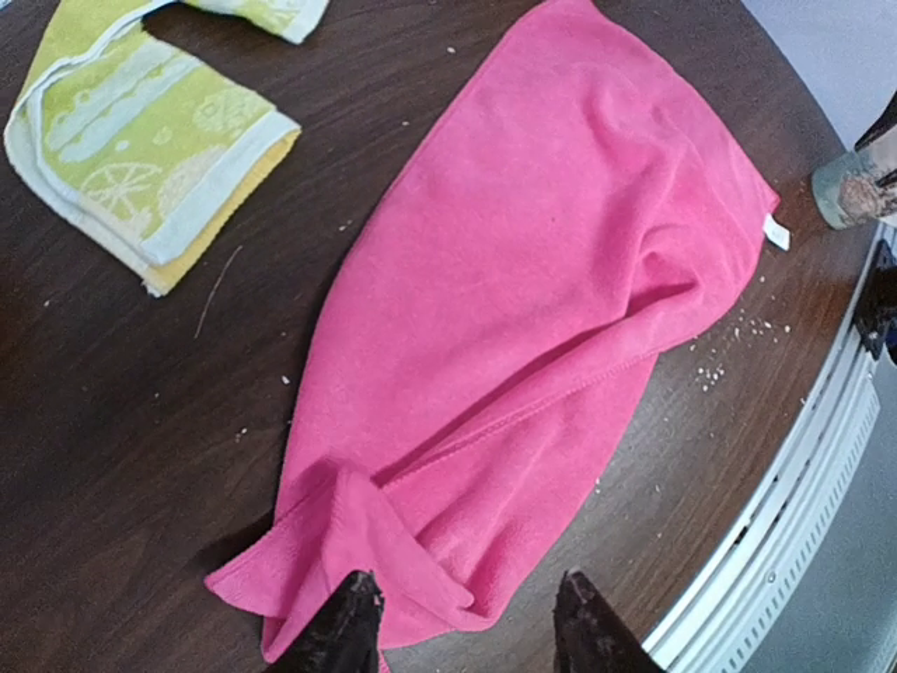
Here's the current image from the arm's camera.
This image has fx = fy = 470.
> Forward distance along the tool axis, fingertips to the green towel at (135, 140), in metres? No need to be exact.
roughly 0.18 metres
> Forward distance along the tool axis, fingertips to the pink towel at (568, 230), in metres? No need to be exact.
roughly 0.23 metres
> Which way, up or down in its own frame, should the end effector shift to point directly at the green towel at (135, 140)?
up
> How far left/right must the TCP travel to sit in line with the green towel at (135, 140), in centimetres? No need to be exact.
19 centimetres left
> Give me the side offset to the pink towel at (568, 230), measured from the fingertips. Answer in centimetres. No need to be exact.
7 centimetres right
